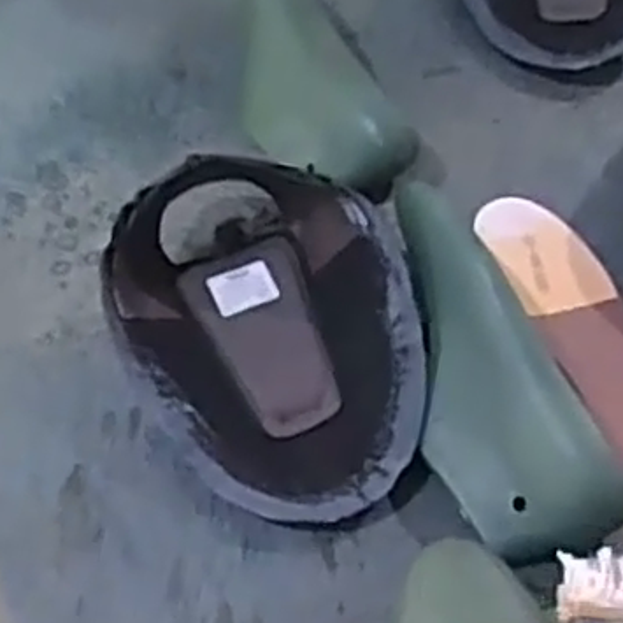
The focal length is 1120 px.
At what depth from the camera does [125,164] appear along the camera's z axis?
2.649ft

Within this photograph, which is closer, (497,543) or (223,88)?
(497,543)

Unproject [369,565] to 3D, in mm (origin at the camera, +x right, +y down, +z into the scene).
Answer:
(33, 146, 637)

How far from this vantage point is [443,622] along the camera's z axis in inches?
21.27

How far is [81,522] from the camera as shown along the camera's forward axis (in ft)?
2.159

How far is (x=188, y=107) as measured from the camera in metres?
0.829

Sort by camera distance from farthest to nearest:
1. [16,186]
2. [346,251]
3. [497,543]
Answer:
1. [16,186]
2. [346,251]
3. [497,543]

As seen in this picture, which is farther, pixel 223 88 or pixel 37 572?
pixel 223 88

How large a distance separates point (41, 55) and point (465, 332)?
0.420m

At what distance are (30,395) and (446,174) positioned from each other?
0.320 m

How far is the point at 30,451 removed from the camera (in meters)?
0.683

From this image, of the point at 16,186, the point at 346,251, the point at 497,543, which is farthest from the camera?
the point at 16,186

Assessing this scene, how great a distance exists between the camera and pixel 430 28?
2.844 ft

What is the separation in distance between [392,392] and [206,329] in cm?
12.9

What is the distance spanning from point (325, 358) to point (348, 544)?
118 millimetres

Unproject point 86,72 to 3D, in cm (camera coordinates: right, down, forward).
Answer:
(-17.1, -18.0, 85.8)

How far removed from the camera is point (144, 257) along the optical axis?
73.1 cm

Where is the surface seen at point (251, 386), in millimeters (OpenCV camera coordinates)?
(-37, 47, 697)

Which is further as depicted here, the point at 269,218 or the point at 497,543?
the point at 269,218

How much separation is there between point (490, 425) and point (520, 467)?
0.030m

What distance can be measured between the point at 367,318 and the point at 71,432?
0.650 ft

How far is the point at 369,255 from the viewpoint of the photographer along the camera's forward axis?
69.6 centimetres

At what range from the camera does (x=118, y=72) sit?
85.5 cm
